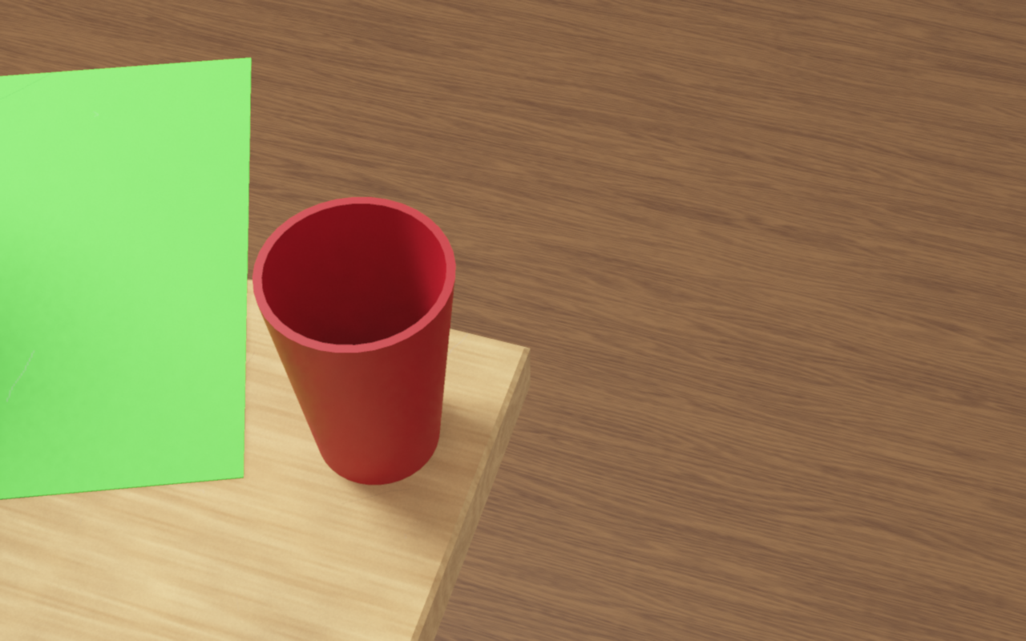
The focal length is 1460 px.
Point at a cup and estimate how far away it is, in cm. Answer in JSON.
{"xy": [355, 300], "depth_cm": 53.1}
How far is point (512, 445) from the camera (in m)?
1.307
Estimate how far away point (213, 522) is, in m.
0.532
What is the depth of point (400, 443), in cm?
51.8
